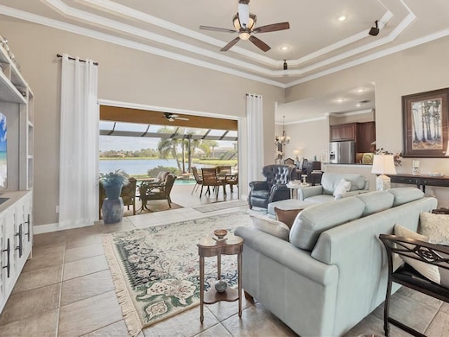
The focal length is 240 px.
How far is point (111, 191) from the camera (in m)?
4.22
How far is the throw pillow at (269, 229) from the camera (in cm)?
185.9
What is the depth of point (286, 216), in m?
1.99
